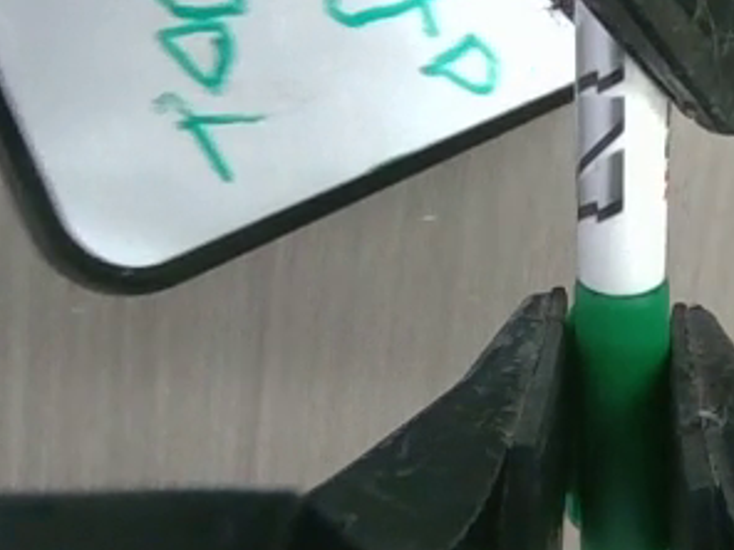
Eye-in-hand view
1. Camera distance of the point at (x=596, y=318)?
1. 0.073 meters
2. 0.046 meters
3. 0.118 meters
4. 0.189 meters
3
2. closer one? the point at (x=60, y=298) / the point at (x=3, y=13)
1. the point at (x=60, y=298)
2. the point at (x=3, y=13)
2
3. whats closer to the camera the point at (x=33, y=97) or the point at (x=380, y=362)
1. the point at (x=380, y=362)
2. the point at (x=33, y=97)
2
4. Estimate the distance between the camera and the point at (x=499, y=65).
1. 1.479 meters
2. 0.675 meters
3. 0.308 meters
3
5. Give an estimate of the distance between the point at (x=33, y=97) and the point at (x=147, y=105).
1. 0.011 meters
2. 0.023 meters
2
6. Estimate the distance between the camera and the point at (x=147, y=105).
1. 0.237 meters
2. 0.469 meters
1
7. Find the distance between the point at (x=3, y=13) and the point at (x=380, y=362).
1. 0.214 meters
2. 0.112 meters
1
